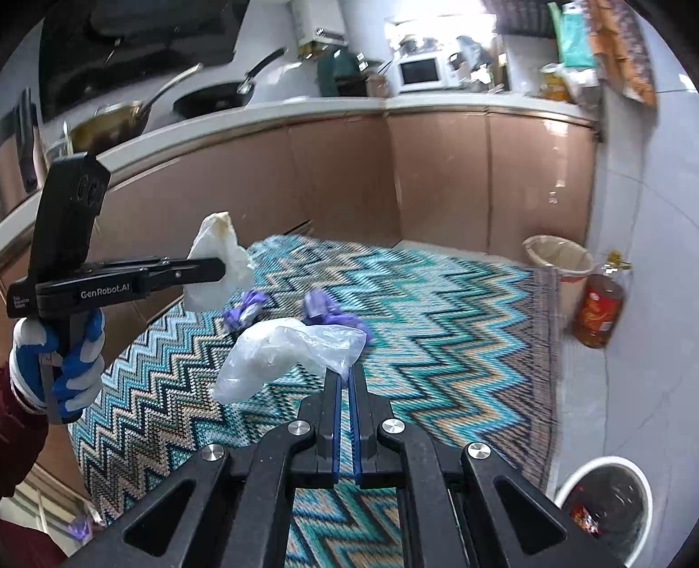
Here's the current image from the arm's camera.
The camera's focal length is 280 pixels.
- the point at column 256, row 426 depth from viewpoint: 22.8 centimeters
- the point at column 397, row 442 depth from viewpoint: 7.0 centimeters
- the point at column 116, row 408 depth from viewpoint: 24.9 centimeters
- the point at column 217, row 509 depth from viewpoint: 4.6 centimeters
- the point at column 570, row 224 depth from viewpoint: 84.9 centimeters
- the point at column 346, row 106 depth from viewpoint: 86.0 centimeters
